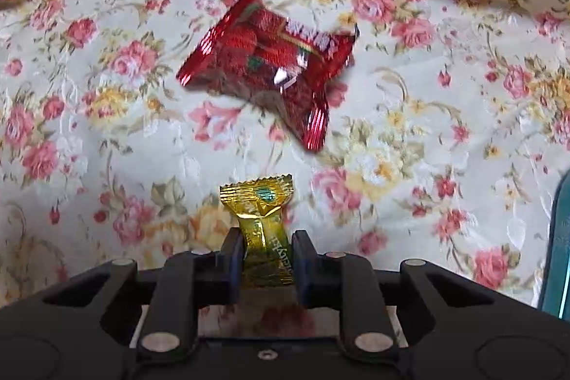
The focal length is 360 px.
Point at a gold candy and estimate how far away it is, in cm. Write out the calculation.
Pixel: (263, 235)
Endpoints: (254, 180), (274, 286)
Span in the image = √((274 - 254)² + (286 - 180)²) = 108 px
Real span ≈ 4.3 cm
Depth = focal length · real span / span in the image = 360 · 4.3 / 108 = 14.3 cm
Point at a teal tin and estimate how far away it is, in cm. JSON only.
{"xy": [565, 220], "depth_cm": 15.0}
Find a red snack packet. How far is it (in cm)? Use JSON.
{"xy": [271, 64], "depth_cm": 16.4}
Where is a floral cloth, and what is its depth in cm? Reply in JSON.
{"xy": [66, 49], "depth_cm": 21.5}
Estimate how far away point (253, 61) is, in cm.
16.7
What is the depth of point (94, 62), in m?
0.21
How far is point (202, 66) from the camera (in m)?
0.18
